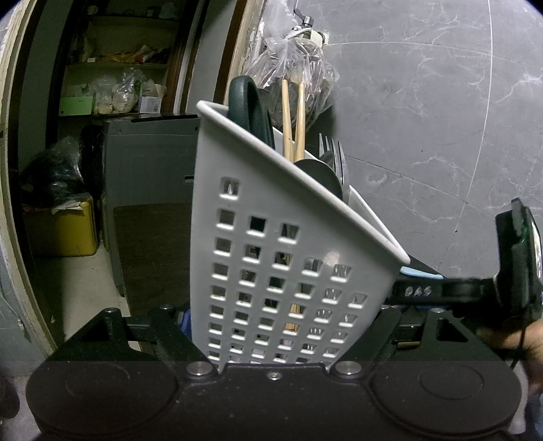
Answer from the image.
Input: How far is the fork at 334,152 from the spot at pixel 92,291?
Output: 133.9 cm
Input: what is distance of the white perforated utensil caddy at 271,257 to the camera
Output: 8.7 cm
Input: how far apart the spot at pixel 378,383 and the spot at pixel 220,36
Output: 164.0 cm
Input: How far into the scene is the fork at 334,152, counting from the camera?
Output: 18.2 cm
